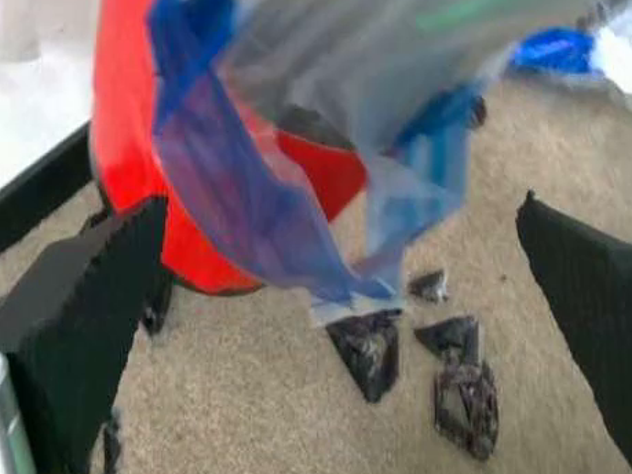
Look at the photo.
(1) How far away from the viewer does the surface at (293,427) sit? No need to be exact. Spell it out.
Solution: three hundred eighty-four millimetres
(2) What depth would a depth sensor at the camera report for the surface at (401,369)? No need to be exact. Spell it out.
Solution: four hundred seventeen millimetres
(3) Can you tell how far the surface at (152,425) is from the camera? No need to be exact. Spell it out.
Solution: three hundred seventy-five millimetres
(4) Depth estimate for the surface at (456,256), please. No need to be exact. Spell it out.
Solution: four hundred eighty-three millimetres
(5) How far is the surface at (376,349) from me, looking through this camera? No need to be exact. Spell it out.
Solution: four hundred eighteen millimetres
